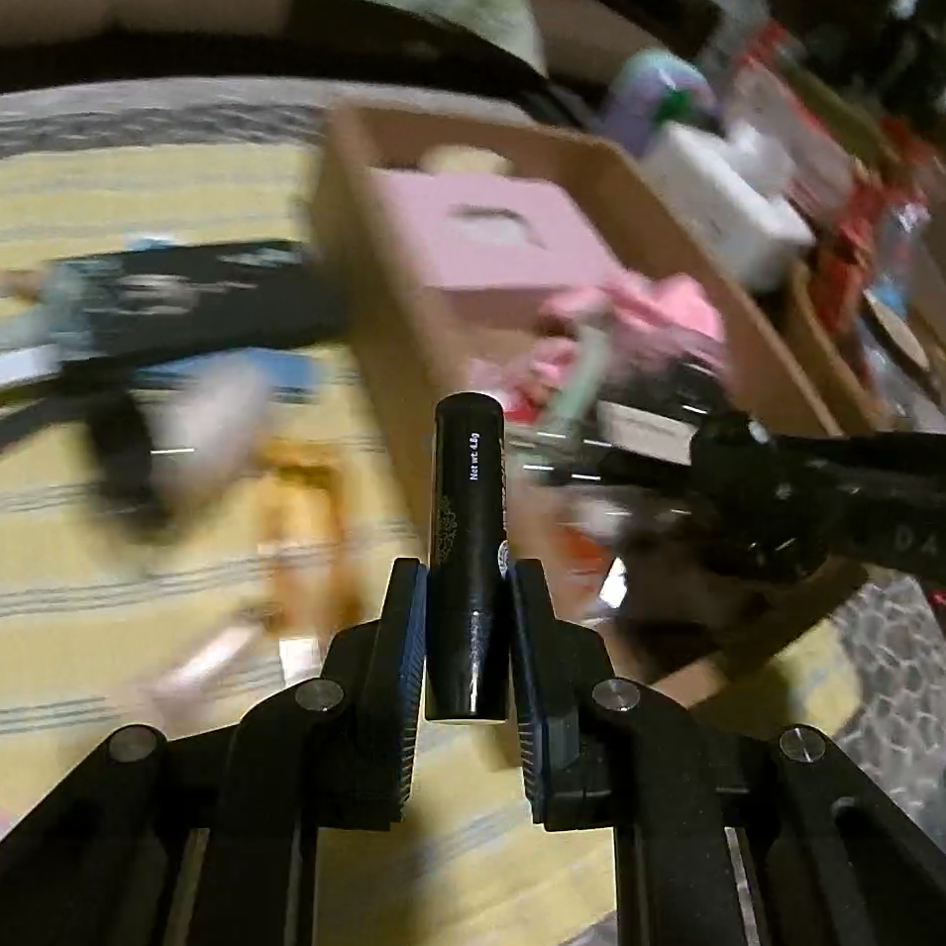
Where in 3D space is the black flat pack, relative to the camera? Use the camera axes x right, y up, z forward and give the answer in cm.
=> -14.2, 6.2, 28.1
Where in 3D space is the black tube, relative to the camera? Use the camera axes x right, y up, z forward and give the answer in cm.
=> 0.1, -2.3, 12.0
